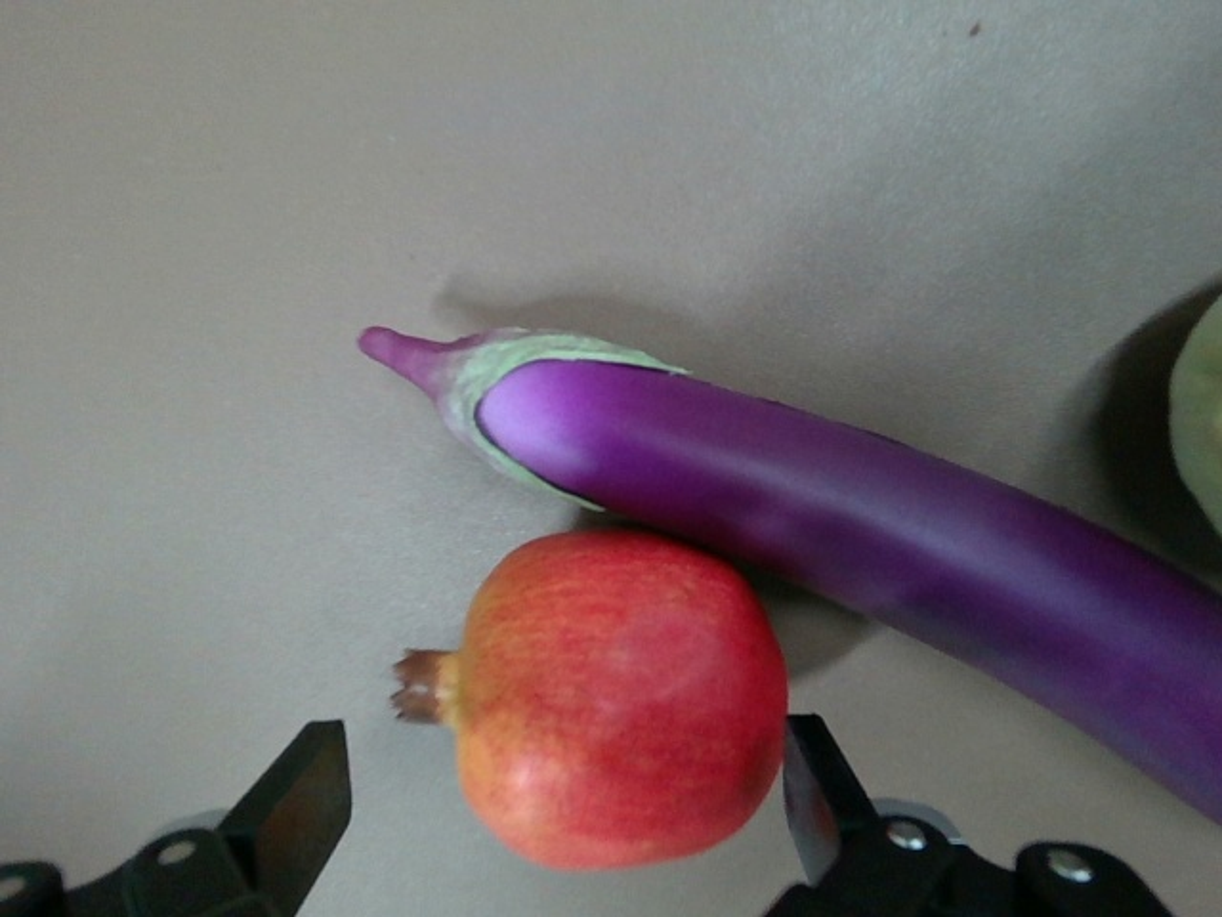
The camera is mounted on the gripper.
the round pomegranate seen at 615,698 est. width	2.8 in
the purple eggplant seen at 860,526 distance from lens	5.7 in
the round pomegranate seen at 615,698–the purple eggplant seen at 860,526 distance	2.3 in
